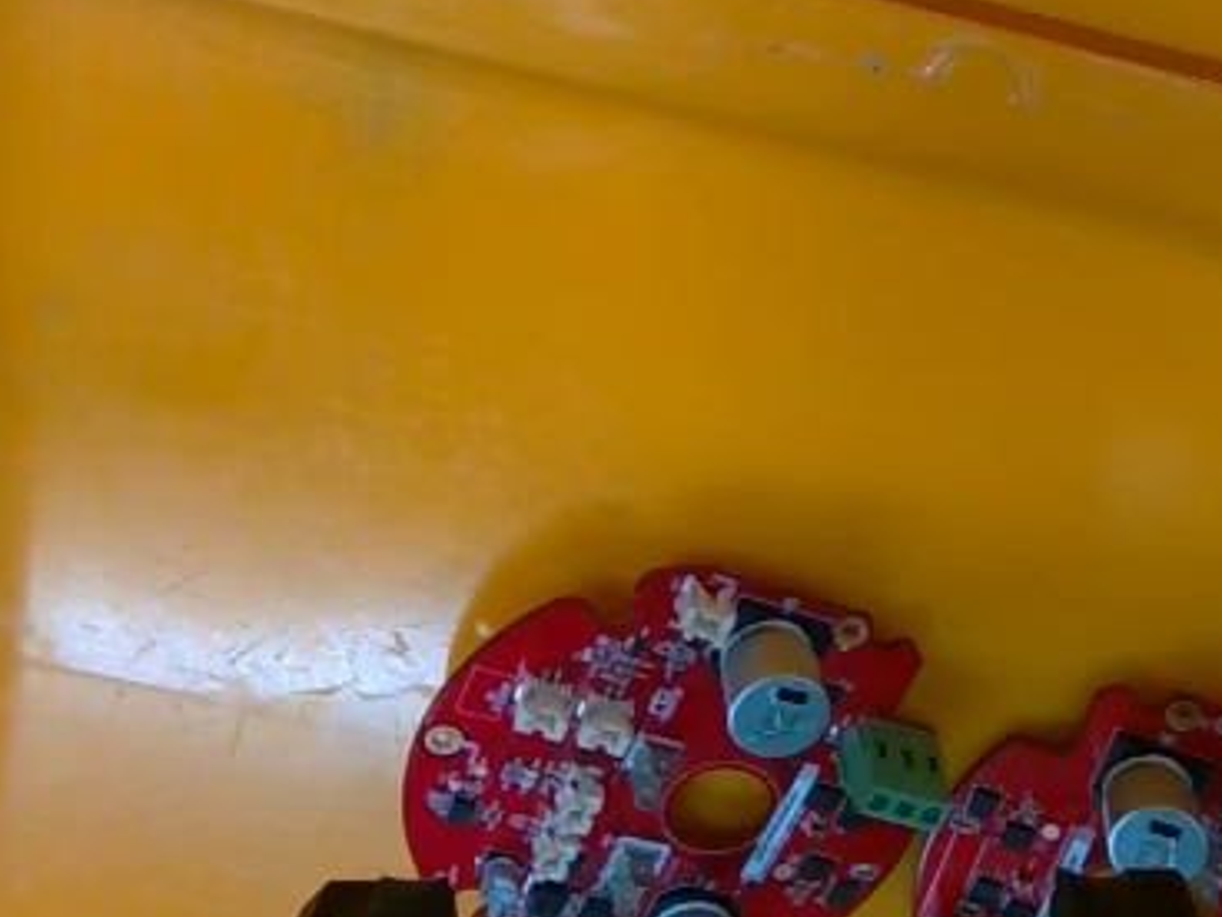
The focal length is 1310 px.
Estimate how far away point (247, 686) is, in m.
0.229
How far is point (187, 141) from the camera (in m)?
0.196
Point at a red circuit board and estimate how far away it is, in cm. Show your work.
Pixel: (476, 792)
Edge pixels: (408, 761), (839, 785)
Apparent size = sqrt((839 - 408)**2 + (785 - 761)**2) = 432 px
Real size ~ 7.4 cm
Distance = focal length * real size / apparent size = 1310 * 7.4 / 432 = 22.4 cm
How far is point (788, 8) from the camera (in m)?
0.126
